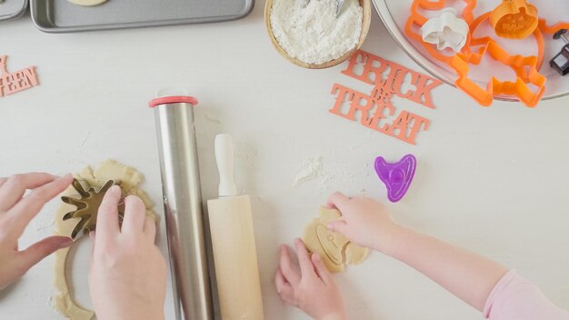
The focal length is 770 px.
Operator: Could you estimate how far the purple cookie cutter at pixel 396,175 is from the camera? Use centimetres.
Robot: approximately 102.6 centimetres
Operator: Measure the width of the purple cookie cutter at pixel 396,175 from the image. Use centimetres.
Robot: approximately 4.9 centimetres
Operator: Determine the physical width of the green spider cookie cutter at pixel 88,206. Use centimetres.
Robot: approximately 9.1 centimetres
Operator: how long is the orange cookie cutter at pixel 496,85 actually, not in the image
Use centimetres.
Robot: approximately 12.4 centimetres
